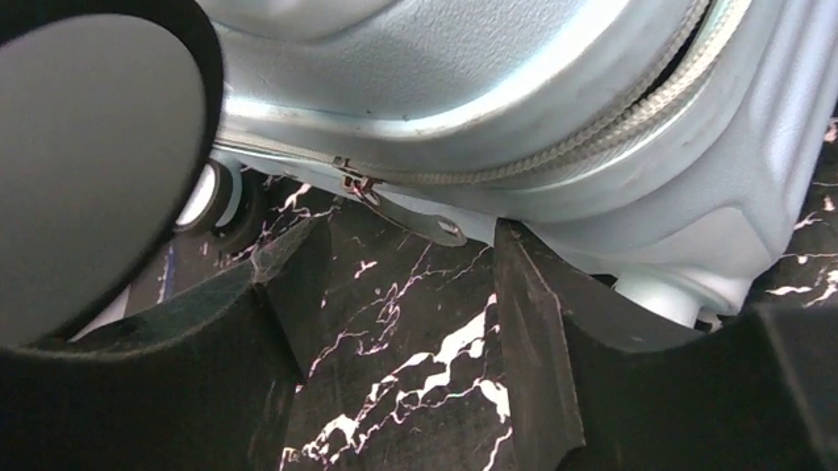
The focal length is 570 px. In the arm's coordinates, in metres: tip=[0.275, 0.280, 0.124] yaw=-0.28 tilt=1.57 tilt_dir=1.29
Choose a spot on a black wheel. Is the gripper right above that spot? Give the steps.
Black wheel: pixel (51, 66)
Going straight down, the gripper lands at: (582, 351)
Gap right in the picture ~ 0.011 m, after correcting for the viewing angle (in raw pixels, the point is left of the landing spot)
Gap up in the picture ~ -0.025 m, after correcting for the viewing angle (in raw pixels, the point is above the landing spot)
Picture right, in the arm's axes = (cos(yaw), sin(yaw)) = (cos(-0.28), sin(-0.28)) = (0.961, -0.276)
Picture up, in the arm's axes = (-sin(yaw), cos(yaw)) = (0.276, 0.961)
Move = gap right * picture right + gap up * picture up = 0.011 * (0.961, -0.276) + (-0.025) * (0.276, 0.961) = (0.004, -0.027) m
New position = tip + move = (0.275, 0.280) + (0.004, -0.027) = (0.279, 0.253) m
Distance to move = sqrt(0.004**2 + (-0.027)**2) = 0.027 m
Lined up (within 0.02 m)? 0.027 >= 0.02, so no
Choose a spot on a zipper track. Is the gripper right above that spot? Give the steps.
Zipper track: pixel (636, 115)
Going straight down, the gripper lands at: (582, 351)
Gap right in the picture ~ 0.066 m
Gap up in the picture ~ -0.011 m, after correcting for the viewing angle (in raw pixels, the point is above the landing spot)
Picture right, in the arm's axes = (cos(yaw), sin(yaw)) = (cos(-0.28), sin(-0.28)) = (0.961, -0.276)
Picture up, in the arm's axes = (-sin(yaw), cos(yaw)) = (0.276, 0.961)
Move = gap right * picture right + gap up * picture up = 0.066 * (0.961, -0.276) + (-0.011) * (0.276, 0.961) = (0.060, -0.029) m
New position = tip + move = (0.275, 0.280) + (0.060, -0.029) = (0.335, 0.251) m
Distance to move = sqrt(0.060**2 + (-0.029)**2) = 0.067 m
Lined up (within 0.02 m)? 0.067 >= 0.02, so no
